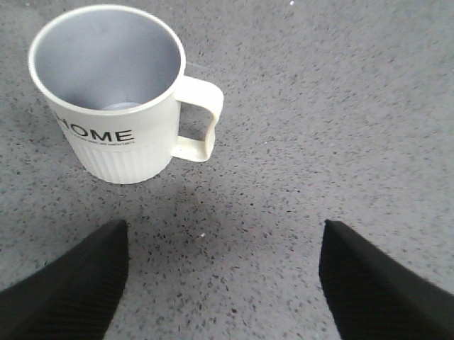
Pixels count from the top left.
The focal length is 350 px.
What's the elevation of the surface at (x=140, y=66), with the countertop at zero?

It's 5.2cm up.

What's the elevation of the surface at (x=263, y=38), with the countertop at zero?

Its height is 0.0cm.

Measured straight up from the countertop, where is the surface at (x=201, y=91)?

It's 8.5cm up.

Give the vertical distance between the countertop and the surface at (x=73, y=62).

It's 6.8cm up.

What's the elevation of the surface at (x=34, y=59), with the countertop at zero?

Its height is 9.7cm.

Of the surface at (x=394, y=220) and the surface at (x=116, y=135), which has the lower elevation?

It's the surface at (x=394, y=220).

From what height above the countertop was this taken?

The camera is at 25.0cm.

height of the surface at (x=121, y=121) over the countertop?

It's 8.9cm up.

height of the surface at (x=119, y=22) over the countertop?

It's 8.6cm up.

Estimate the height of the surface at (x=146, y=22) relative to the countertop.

It's 9.2cm up.

